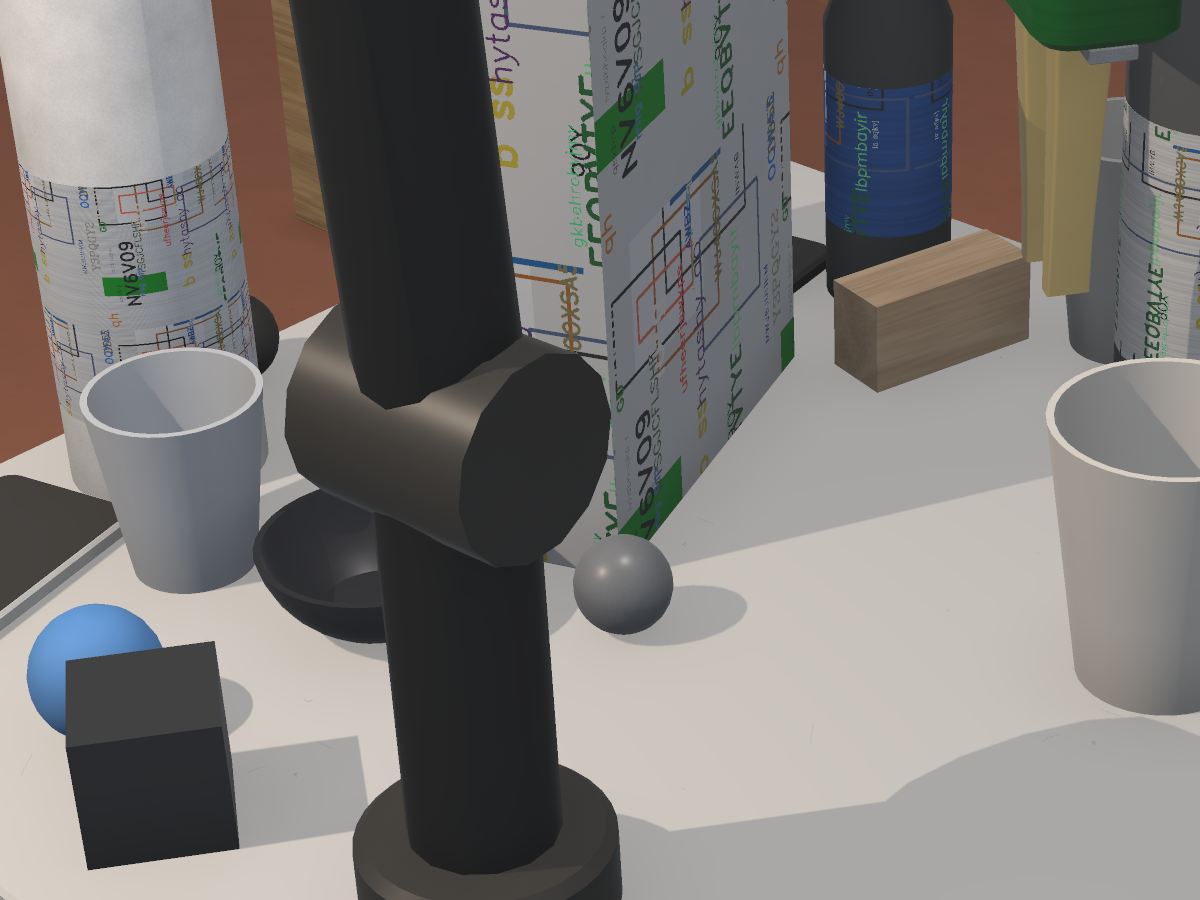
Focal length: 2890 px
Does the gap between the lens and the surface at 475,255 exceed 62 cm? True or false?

true

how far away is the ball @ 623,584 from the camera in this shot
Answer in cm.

112.7

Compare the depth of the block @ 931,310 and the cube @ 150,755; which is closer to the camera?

cube

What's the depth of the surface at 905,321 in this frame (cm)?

129.9

